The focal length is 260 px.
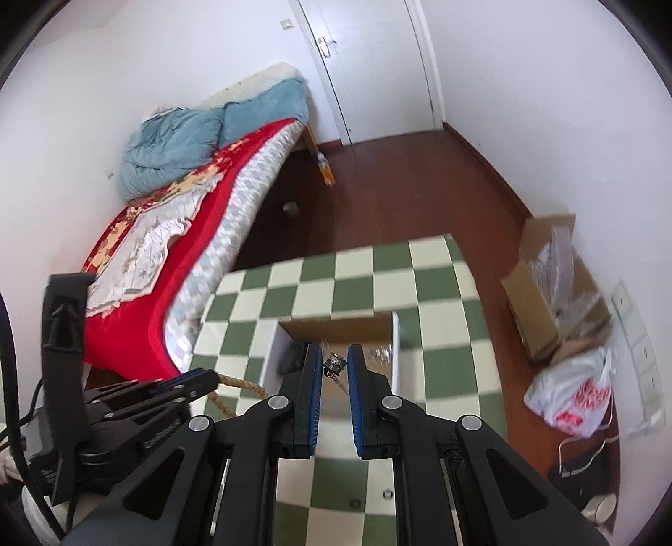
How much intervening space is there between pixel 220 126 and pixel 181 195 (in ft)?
2.94

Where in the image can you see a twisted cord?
(244,384)

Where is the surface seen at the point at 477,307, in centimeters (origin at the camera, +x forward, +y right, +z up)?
(37.9, 23.5, -3.6)

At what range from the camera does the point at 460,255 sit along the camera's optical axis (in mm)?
455

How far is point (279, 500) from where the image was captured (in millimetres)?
270

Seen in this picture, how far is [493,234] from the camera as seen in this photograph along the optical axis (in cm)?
102.7

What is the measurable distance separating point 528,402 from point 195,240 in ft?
3.78

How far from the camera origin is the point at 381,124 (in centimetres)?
196.8

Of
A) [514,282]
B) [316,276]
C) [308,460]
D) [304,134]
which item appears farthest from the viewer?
[304,134]

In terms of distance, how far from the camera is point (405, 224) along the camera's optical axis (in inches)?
48.53

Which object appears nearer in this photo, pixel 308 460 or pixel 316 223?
pixel 308 460

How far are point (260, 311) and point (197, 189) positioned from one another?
91.4 cm

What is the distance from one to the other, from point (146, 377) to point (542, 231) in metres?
1.40

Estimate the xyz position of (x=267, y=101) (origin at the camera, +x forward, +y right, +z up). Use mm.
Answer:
(1601, -525, 1435)

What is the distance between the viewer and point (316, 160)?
2069 millimetres

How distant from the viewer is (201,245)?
0.72 meters

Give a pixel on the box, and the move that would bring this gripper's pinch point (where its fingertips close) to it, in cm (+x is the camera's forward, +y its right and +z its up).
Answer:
(395, 336), offset (18.8, 7.6, -2.9)

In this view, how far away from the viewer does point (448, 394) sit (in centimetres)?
31.1

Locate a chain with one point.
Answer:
[333,363]
